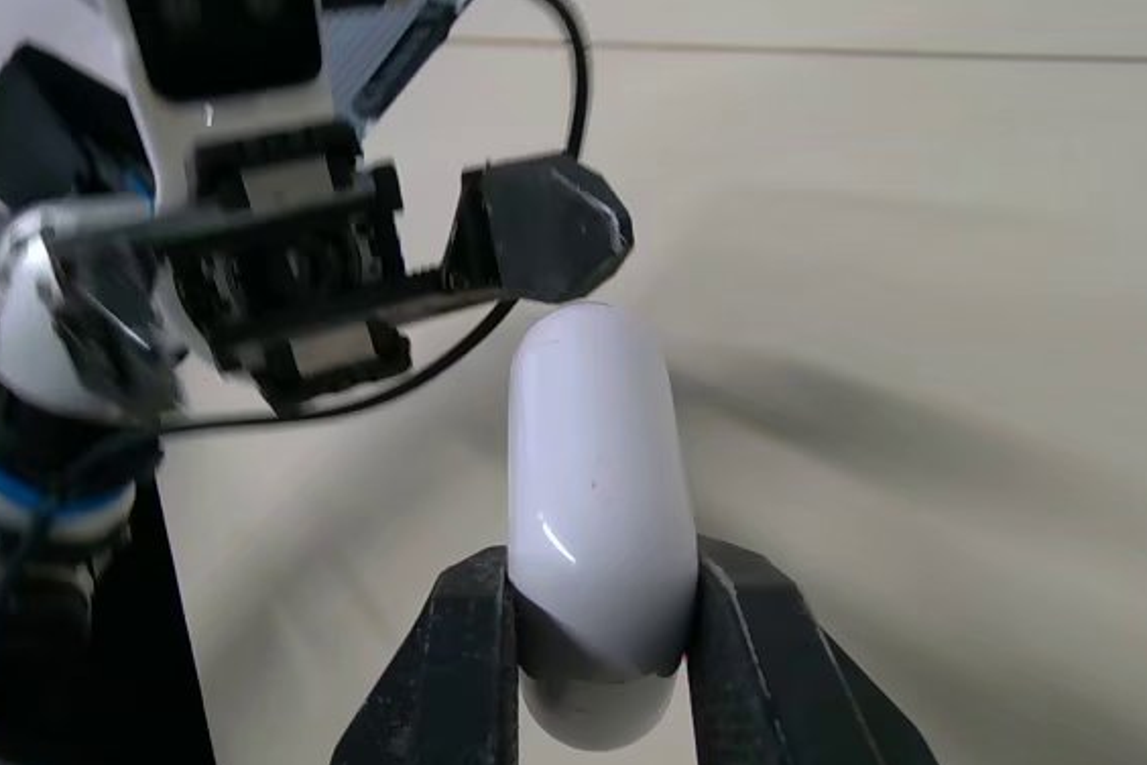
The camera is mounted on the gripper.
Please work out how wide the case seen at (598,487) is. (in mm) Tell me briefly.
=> I'd say 20 mm.
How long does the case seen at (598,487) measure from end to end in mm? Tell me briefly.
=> 58 mm or so.
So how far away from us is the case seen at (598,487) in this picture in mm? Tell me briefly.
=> Close to 84 mm.
